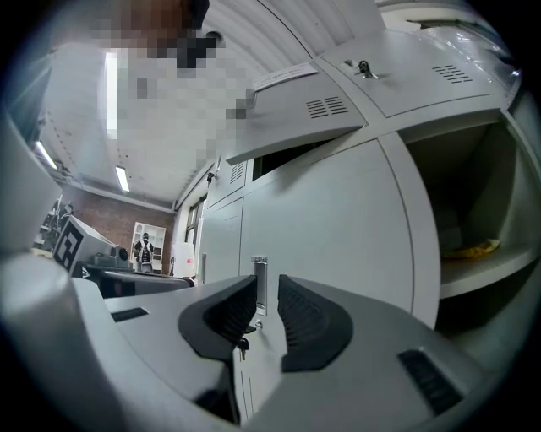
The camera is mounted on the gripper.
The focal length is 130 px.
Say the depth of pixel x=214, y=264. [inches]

Approx. 14.2 in

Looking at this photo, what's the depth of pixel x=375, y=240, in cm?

Approx. 12.1 cm

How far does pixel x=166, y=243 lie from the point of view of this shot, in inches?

Approx. 131.5 in

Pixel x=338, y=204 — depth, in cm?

Approx. 16.3 cm

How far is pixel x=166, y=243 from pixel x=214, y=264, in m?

Approx. 4.419 m

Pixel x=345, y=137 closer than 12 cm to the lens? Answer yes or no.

No

